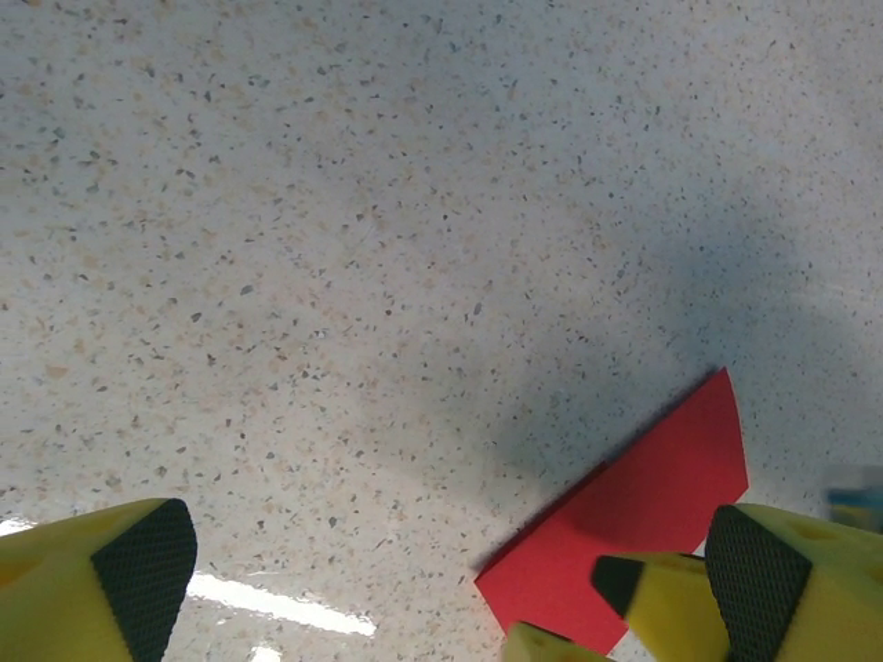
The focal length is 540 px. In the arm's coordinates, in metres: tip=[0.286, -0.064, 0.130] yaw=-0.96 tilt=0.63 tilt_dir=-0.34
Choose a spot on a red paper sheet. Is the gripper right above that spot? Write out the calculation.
Red paper sheet: at (649, 502)
Spot straight below the gripper: (284, 388)
Offset right in the image: about 0.198 m
Offset up in the image: about -0.089 m
Image right, in the arm's axes = (cos(yaw), sin(yaw)) = (cos(-0.96), sin(-0.96)) = (0.574, -0.819)
Image up, in the arm's axes = (-sin(yaw), cos(yaw)) = (0.819, 0.574)
Move = offset right * image right + offset up * image up = 0.198 * (0.574, -0.819) + (-0.089) * (0.819, 0.574) = (0.041, -0.213) m
Target = tip + move = (0.286, -0.064) + (0.041, -0.213) = (0.327, -0.277) m
Distance to move = sqrt(0.041^2 + (-0.213)^2) = 0.217 m
Lined up (within 0.02 m)? 0.217 >= 0.02, so no
